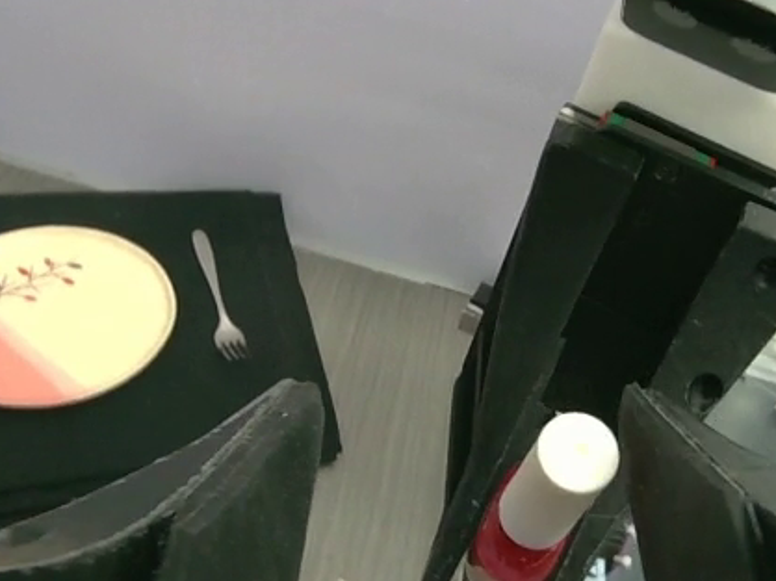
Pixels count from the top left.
**Question:** need width of the white cap at <572, 459>
Use mm.
**Answer:** 14 mm

**Question:** Find the distance between the fork at <231, 340> and the camera.
1. 190 mm
2. 693 mm
3. 363 mm
**Answer:** 2

**Question:** The fork at <231, 340> and the white cap at <572, 459>: distance?
1. 1200 mm
2. 624 mm
**Answer:** 2

